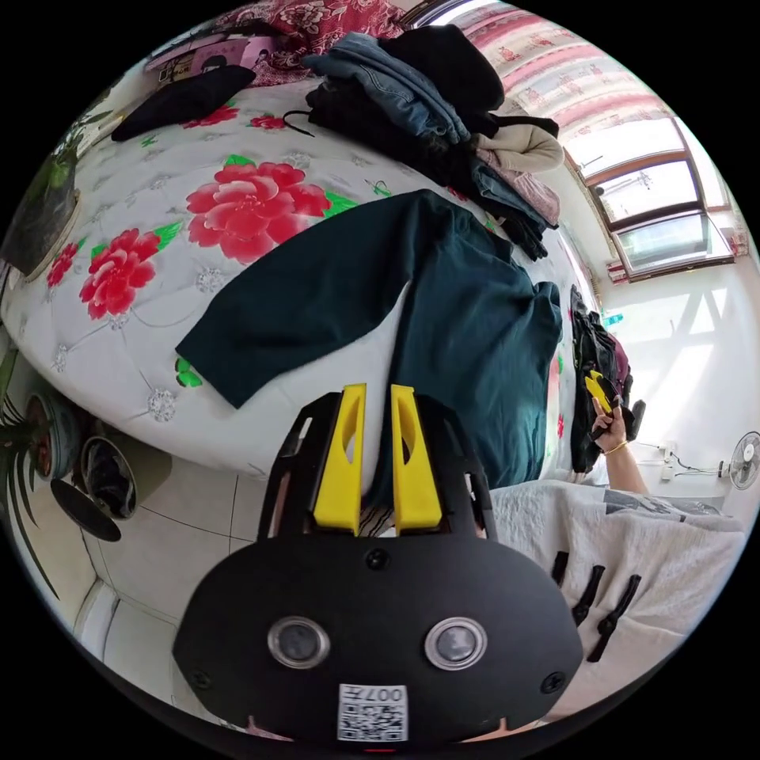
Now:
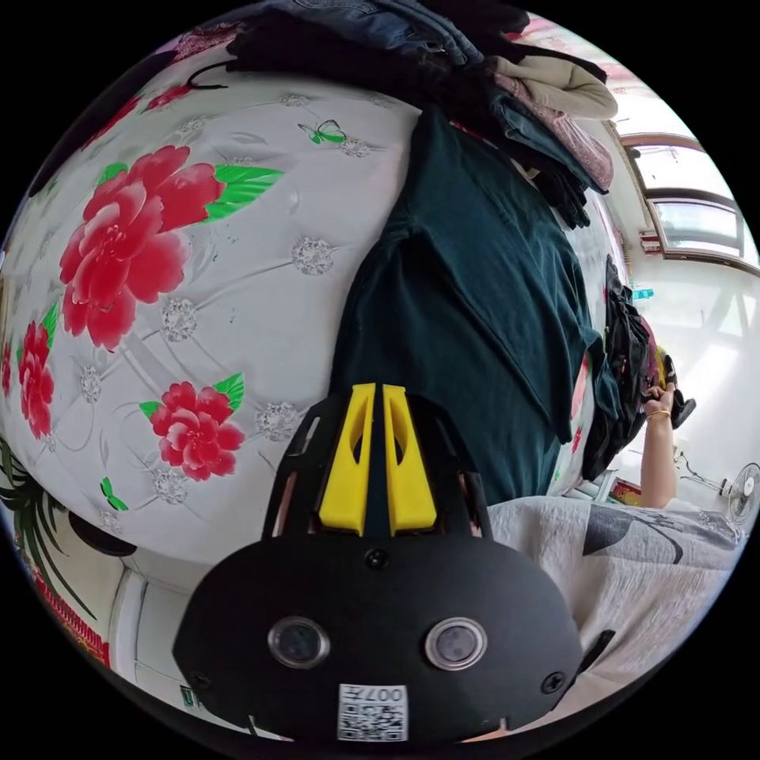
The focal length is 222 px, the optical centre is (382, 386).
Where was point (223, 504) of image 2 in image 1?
[306, 384]
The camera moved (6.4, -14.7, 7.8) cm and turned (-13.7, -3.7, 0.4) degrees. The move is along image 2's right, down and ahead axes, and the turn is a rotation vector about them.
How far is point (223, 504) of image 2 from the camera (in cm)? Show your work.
Same point in image 1: (306, 384)
Lens distortion: too large to triangulate
Estimated depth ≈ 13.4 cm
